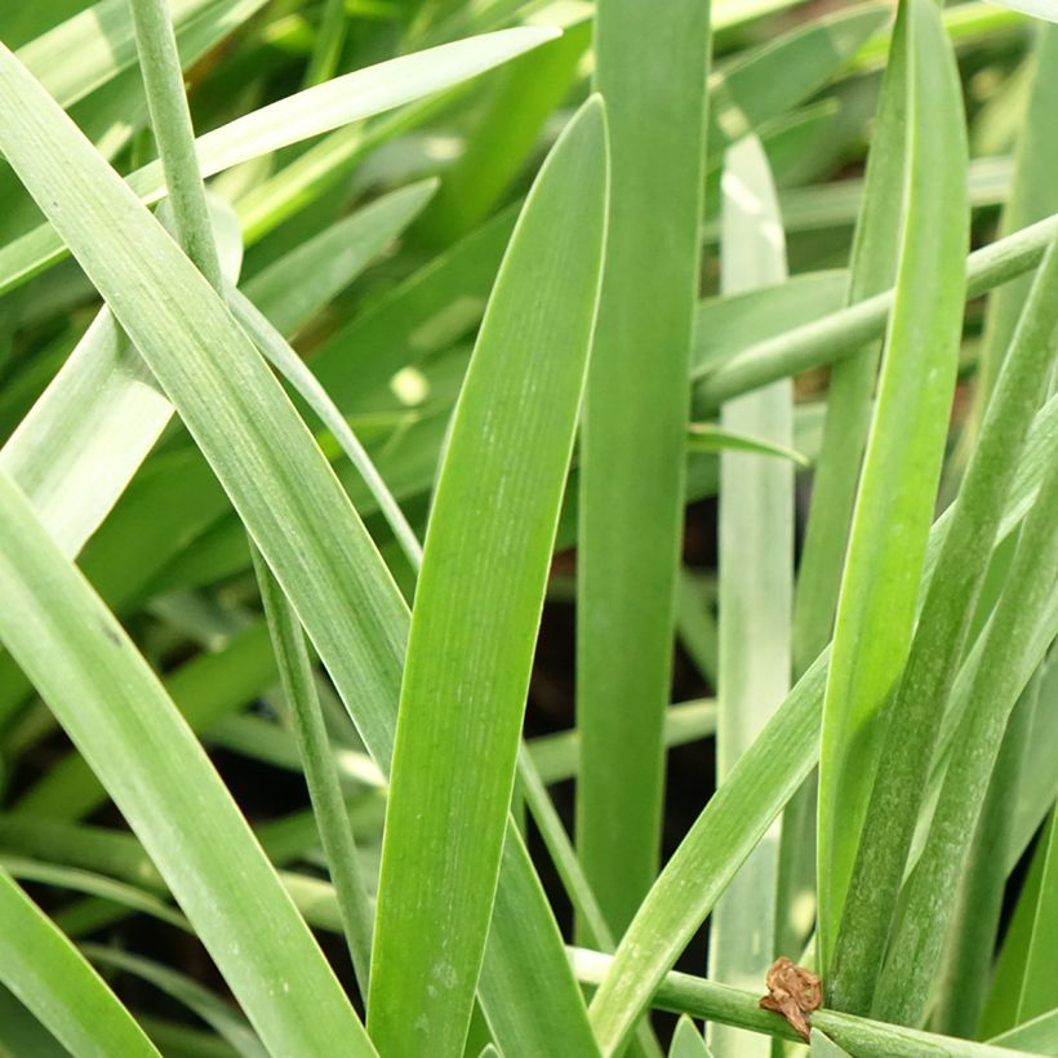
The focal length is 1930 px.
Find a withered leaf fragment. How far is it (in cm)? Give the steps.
Position in the image: (792, 994)
Edges: (778, 958), (808, 1038)
Size in pixels = √((808 - 778)² + (1038 - 958)²) = 85 px
Actual size ≈ 1.5 cm
Distance from the camera = focal length · actual size / size in pixels = 1930 · 1.5 / 85 = 34.1 cm
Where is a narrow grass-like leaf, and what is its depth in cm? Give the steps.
Position in the image: (319, 770)
Edges: (257, 554), (365, 991)
Size in pixels = √((365 - 257)² + (991 - 554)²) = 450 px
Actual size ≈ 8.4 cm
Distance from the camera = focal length · actual size / size in pixels = 1930 · 8.4 / 450 = 36.0 cm
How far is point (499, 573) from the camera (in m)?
0.32
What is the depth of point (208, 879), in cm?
31.8
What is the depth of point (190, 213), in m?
0.34
